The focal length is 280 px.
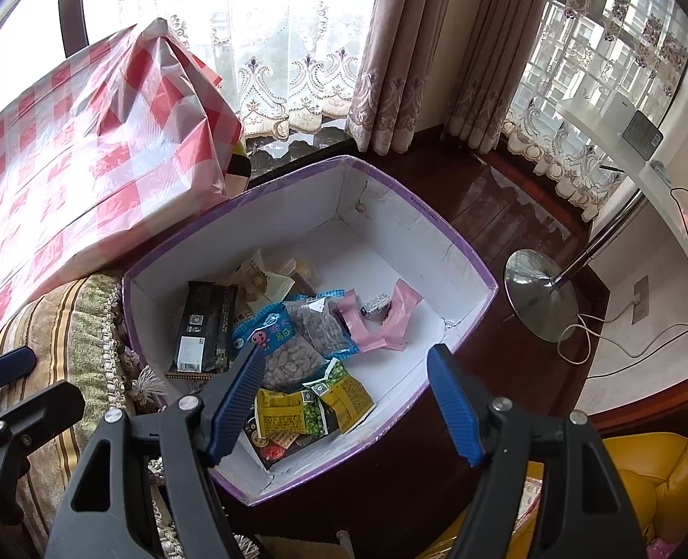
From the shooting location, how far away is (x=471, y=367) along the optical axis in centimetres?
82.1

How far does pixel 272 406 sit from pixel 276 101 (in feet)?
3.406

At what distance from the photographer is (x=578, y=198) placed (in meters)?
1.075

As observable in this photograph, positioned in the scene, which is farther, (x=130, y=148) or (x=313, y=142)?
(x=313, y=142)

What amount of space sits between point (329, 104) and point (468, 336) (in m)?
1.150

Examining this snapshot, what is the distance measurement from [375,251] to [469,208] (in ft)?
3.574

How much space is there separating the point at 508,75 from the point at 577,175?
61.0 centimetres

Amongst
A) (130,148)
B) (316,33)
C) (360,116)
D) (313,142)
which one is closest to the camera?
(130,148)

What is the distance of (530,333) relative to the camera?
88.8 centimetres

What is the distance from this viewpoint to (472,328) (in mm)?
232

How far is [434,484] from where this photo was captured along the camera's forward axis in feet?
2.052

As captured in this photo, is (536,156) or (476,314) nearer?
(476,314)

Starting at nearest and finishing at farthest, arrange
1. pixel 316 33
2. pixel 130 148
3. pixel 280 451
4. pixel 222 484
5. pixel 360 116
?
pixel 222 484
pixel 280 451
pixel 130 148
pixel 316 33
pixel 360 116

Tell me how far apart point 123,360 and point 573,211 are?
1.828 meters

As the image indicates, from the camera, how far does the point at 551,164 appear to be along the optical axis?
1.116 meters

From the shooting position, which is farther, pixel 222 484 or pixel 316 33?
pixel 316 33

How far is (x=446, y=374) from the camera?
0.303 ft

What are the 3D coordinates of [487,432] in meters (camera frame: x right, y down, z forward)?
(0.041, 0.044, 0.065)

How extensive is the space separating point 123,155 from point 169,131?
8.1 centimetres

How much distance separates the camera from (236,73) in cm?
72.3

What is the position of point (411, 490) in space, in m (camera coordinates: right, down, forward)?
(0.187, 0.590, 0.614)

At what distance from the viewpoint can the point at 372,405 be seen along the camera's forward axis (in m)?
0.284

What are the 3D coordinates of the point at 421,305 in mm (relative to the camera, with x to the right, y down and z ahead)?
(103, 35, 366)
